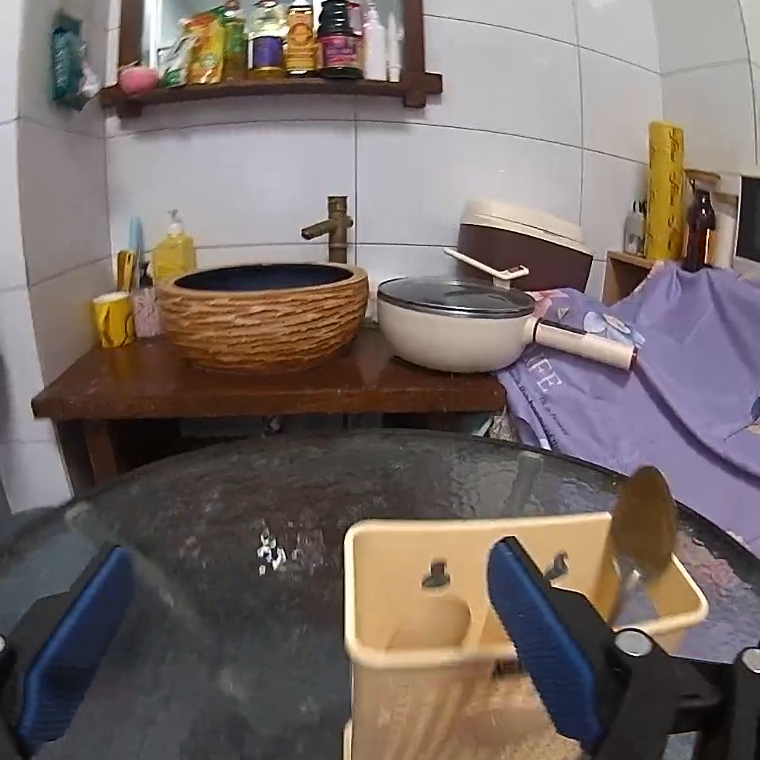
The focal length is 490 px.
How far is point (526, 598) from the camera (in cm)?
9.0
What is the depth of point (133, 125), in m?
0.961
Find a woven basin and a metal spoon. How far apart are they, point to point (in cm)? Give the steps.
Woven basin: at (265, 315), depth ≈ 72.6 cm
Metal spoon: at (644, 523), depth ≈ 17.1 cm
Offset in the image plane ≈ 28.3 cm
Depth offset = 72.6 - 17.1 = 55.5 cm
Total distance = √(offset in the image plane² + depth offset²) = √(28.3² + 55.5²) = 62.3 cm
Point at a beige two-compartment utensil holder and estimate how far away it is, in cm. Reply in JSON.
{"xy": [473, 734], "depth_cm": 16.0}
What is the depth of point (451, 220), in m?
1.078
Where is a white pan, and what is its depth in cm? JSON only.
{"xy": [458, 334], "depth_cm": 72.9}
